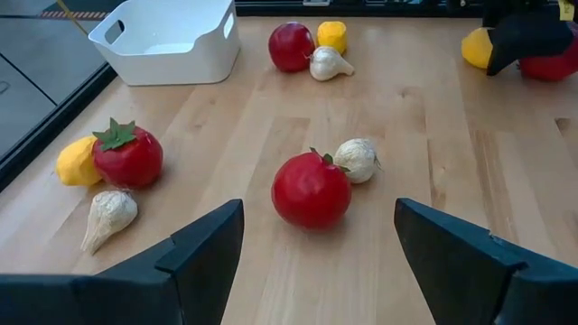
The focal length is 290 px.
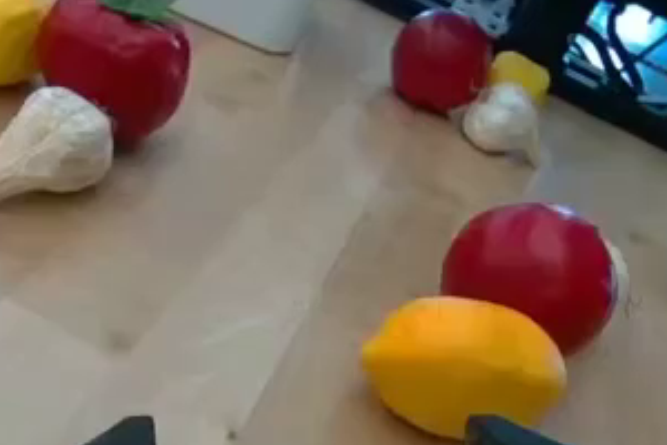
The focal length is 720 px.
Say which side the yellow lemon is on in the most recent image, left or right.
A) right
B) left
A
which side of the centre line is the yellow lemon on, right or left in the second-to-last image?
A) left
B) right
A
